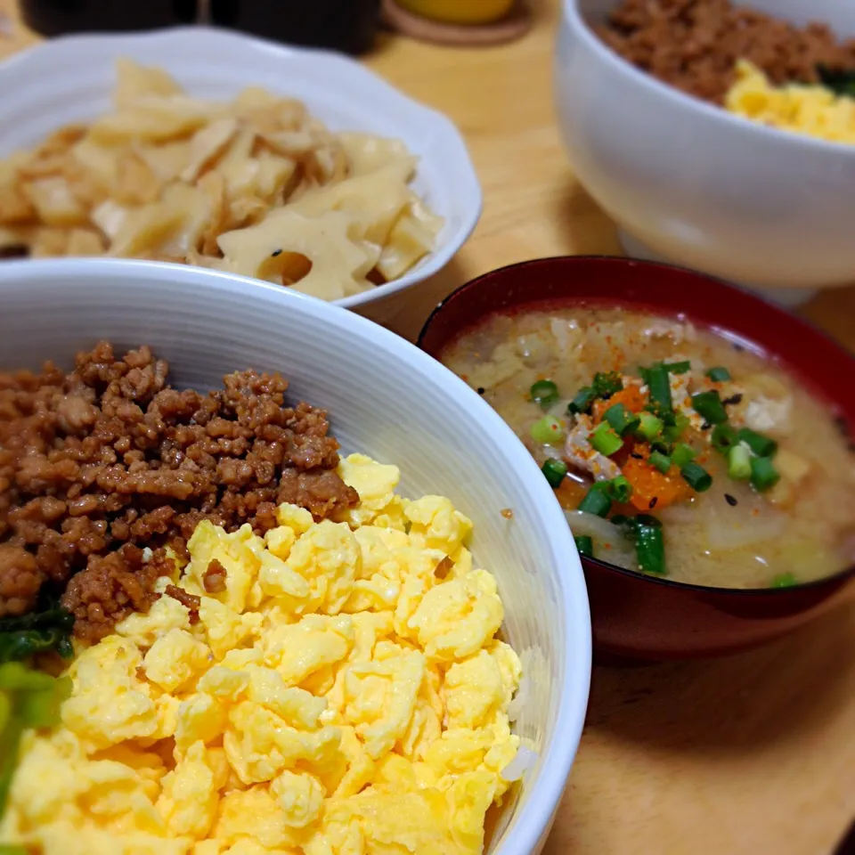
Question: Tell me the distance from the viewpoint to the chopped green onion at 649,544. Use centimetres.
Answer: It's about 31.0 centimetres away.

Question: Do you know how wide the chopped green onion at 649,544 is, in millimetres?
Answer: That'd be about 7 millimetres.

